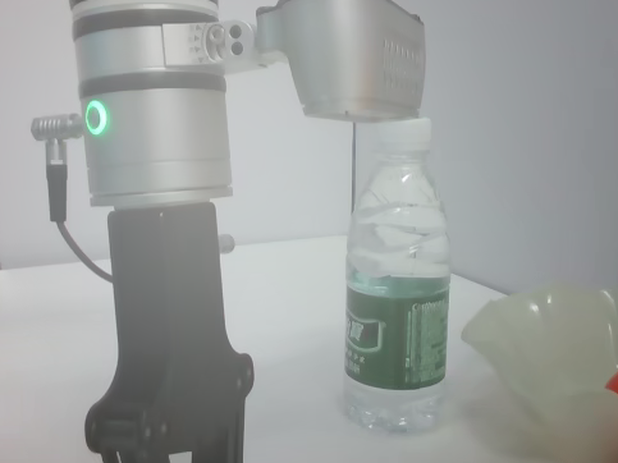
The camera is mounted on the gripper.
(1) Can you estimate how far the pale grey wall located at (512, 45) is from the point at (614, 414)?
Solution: 40.1 centimeters or so.
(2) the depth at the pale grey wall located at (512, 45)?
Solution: The pale grey wall located at (512, 45) sits about 67.3 centimeters away.
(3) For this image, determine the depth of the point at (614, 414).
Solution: Maybe 35.9 centimeters.
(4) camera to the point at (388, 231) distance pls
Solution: 41.7 centimeters or so.
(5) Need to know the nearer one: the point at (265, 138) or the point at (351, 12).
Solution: It looks like the point at (351, 12) is nearer.
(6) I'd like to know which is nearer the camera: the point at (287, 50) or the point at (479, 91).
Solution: The point at (287, 50), it seems.
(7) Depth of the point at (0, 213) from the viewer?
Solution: Roughly 78.7 centimeters.
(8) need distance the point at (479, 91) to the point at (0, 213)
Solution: Looks like 48.6 centimeters.
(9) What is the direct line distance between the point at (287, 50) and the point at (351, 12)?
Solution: I'd say 2.6 centimeters.
